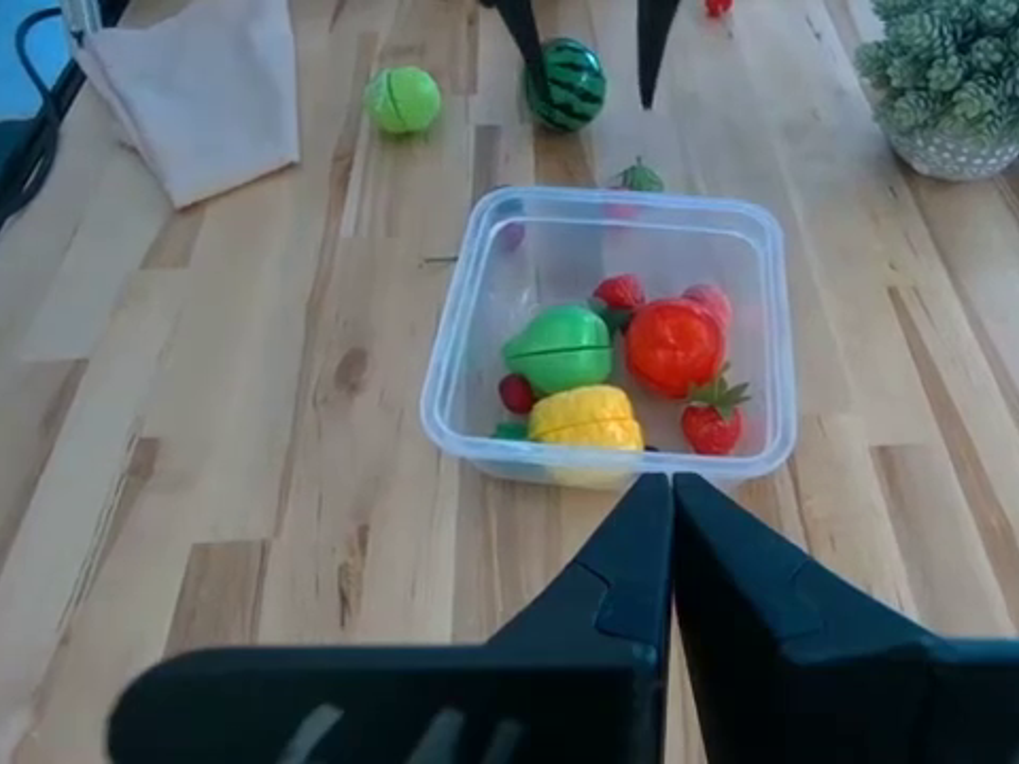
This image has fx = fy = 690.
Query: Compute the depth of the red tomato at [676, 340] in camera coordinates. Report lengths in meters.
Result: The red tomato at [676, 340] sits about 0.363 meters away.
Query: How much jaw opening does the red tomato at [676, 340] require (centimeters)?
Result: 5.3 centimeters wide.
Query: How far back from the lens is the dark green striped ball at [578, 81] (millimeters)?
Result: Depth: 480 millimeters.
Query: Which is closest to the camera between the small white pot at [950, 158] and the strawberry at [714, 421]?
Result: the strawberry
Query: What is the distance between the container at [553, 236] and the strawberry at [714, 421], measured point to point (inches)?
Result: It comes to 5.6 inches.
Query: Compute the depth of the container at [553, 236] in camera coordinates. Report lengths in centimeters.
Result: That's 40.3 centimeters.
